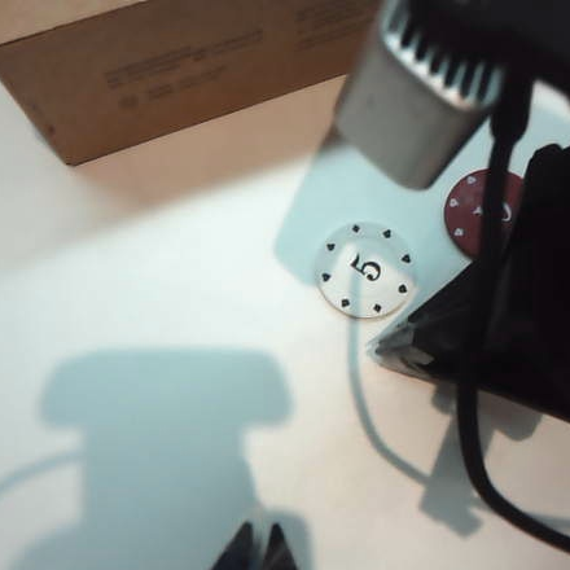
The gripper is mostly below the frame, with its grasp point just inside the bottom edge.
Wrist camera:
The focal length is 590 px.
What move in the gripper's own frame would carry the fingertips to the box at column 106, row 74?
A) left by 6.2 cm, down by 5.3 cm, forward by 14.8 cm
B) left by 6.2 cm, up by 5.3 cm, forward by 14.8 cm
C) right by 6.2 cm, up by 5.3 cm, forward by 14.8 cm
D) right by 6.2 cm, down by 5.3 cm, forward by 14.8 cm

B) left by 6.2 cm, up by 5.3 cm, forward by 14.8 cm

What move in the gripper's own frame would carry the fingertips to the red chip at column 464, row 204?
A) right by 6.7 cm, up by 0.3 cm, forward by 16.4 cm
B) left by 6.7 cm, up by 0.3 cm, forward by 16.4 cm

A) right by 6.7 cm, up by 0.3 cm, forward by 16.4 cm

How far ahead of your fingertips is the white chip at column 365, row 262, counting only the way the gripper faces?
A) 10.3 cm
B) 14.7 cm

B) 14.7 cm

Estimate how far the white chip at column 365, row 262 sits to the left or right of the gripper tips.
A) right by 2.8 cm
B) left by 2.8 cm

A) right by 2.8 cm

